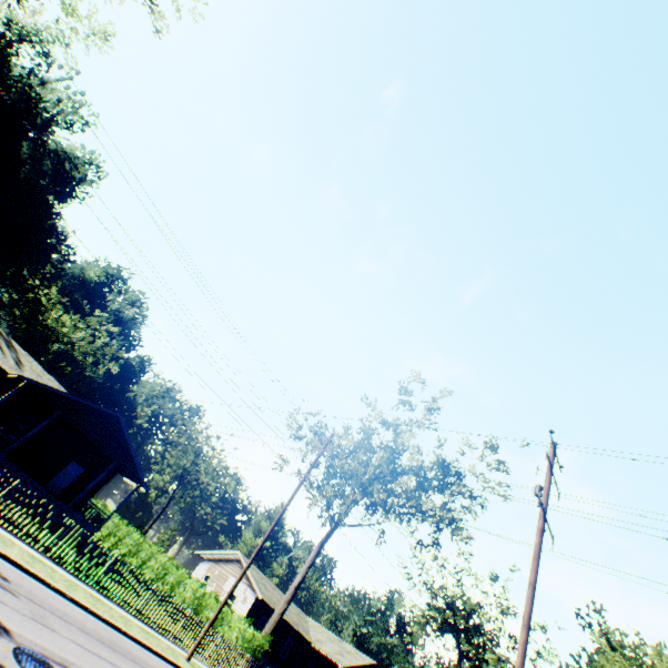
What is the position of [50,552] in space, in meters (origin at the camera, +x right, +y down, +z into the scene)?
(-10.58, 8.13, 13.05)

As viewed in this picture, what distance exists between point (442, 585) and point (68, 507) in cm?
4304

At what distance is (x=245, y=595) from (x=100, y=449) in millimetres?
21701

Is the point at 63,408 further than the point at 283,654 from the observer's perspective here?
No

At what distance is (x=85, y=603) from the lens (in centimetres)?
1096

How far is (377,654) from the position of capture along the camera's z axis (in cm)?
7687

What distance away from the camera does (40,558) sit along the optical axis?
11725 millimetres

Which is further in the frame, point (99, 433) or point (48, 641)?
point (99, 433)

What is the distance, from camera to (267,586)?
37949mm

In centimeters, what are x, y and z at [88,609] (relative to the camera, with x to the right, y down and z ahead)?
(-765, 857, 1087)

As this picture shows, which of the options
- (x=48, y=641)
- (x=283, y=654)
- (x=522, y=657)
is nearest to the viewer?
(x=48, y=641)

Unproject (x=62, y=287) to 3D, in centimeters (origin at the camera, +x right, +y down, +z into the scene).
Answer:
(-5518, -934, 7165)

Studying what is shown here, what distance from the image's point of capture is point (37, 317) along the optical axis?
51.1 meters

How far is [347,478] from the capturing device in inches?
1365

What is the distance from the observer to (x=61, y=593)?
34.2 ft

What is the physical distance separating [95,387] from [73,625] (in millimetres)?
59417

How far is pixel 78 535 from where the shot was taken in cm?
1368

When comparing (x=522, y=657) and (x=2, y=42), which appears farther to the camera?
(x=2, y=42)

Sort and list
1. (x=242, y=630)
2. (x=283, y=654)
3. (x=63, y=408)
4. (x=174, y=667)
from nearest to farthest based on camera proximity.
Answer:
(x=174, y=667) → (x=242, y=630) → (x=63, y=408) → (x=283, y=654)

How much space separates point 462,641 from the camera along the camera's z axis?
4113cm

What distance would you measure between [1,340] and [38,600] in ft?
82.8

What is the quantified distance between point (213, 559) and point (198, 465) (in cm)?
3278

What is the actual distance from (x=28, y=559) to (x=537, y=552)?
1527cm
